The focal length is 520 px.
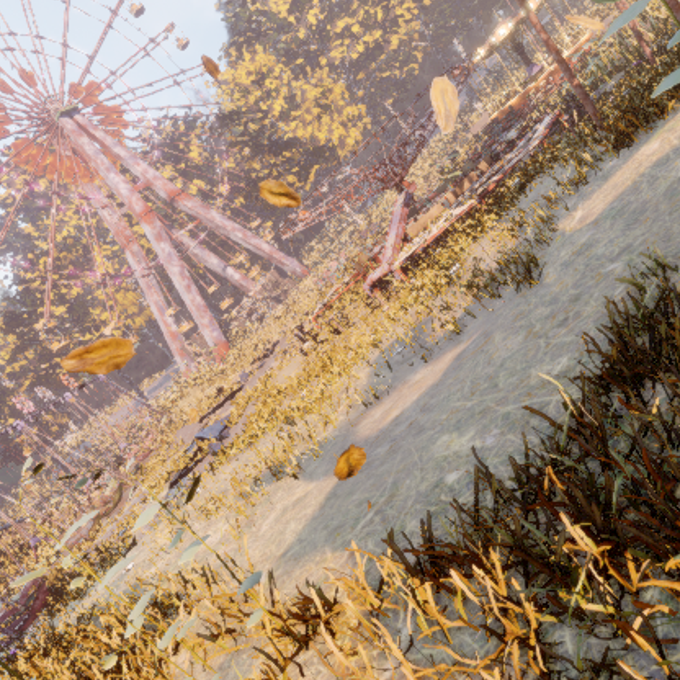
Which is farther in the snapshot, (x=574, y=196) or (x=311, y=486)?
(x=574, y=196)

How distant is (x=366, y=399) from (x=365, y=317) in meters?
6.53

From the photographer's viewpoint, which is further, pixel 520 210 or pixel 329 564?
pixel 520 210

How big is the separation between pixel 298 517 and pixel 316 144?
4948 centimetres

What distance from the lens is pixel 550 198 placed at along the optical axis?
9147mm

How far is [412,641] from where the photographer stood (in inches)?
117

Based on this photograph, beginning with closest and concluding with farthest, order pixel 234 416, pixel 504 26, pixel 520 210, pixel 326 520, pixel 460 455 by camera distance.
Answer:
pixel 460 455 < pixel 326 520 < pixel 520 210 < pixel 234 416 < pixel 504 26

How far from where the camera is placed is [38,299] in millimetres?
61028

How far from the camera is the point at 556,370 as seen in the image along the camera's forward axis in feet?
14.7

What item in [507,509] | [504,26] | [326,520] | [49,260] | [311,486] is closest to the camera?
[507,509]

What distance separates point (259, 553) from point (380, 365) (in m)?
5.05

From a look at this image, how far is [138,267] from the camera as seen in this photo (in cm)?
5662

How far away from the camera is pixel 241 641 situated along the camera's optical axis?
462cm

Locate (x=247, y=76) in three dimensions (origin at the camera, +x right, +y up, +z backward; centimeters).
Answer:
(-800, 2341, -4839)

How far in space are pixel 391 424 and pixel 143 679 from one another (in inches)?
154

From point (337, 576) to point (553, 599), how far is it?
2447 mm

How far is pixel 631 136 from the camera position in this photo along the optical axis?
8118mm

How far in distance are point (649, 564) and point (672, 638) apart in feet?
0.92

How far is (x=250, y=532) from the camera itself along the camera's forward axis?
708 cm

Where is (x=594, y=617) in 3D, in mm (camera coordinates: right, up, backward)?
(1128, -1228, -2183)

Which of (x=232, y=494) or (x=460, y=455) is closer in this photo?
(x=460, y=455)

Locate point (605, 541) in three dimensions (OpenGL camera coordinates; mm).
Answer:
(1238, -940, -2302)

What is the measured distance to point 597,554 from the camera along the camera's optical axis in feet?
7.67
